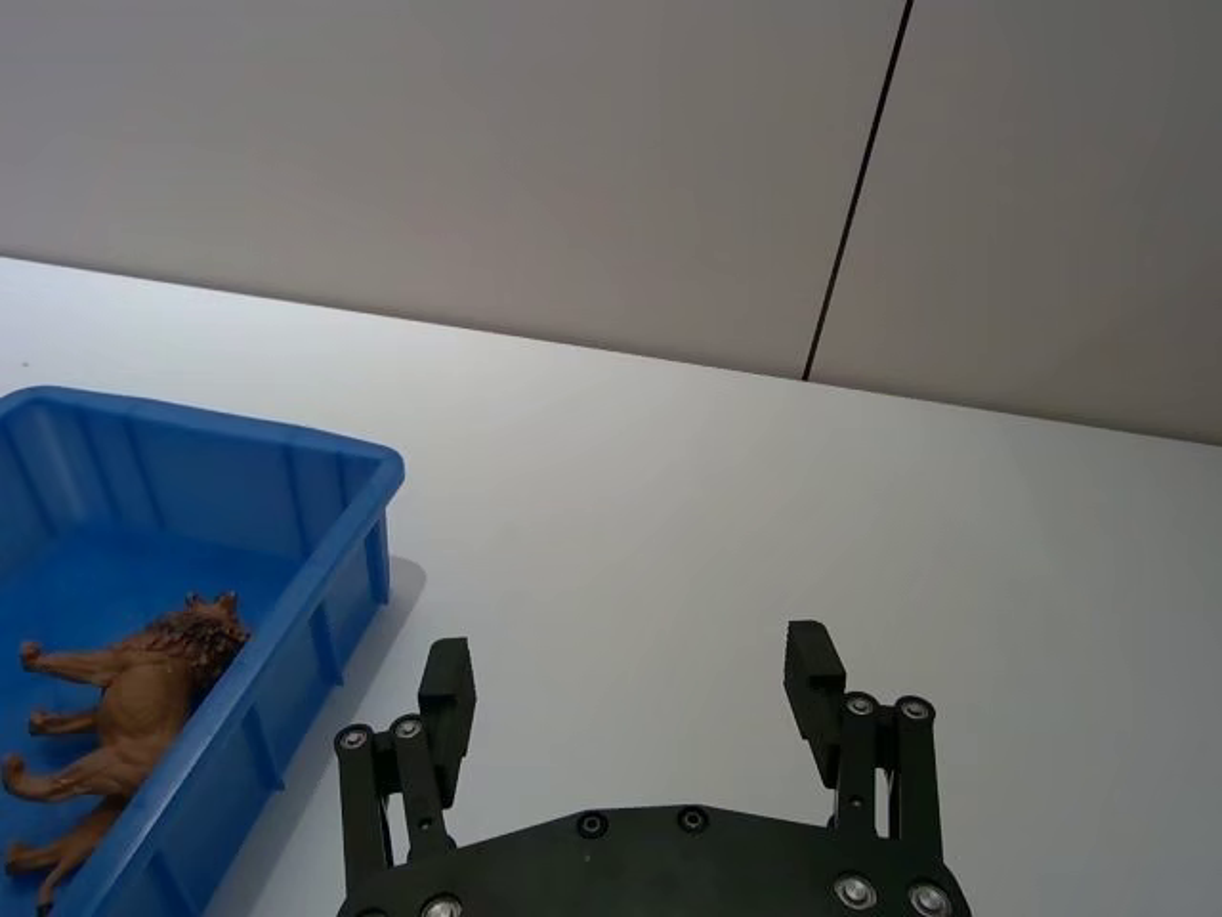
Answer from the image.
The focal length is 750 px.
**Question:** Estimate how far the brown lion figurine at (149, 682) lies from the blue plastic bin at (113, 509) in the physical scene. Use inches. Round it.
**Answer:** 5 inches

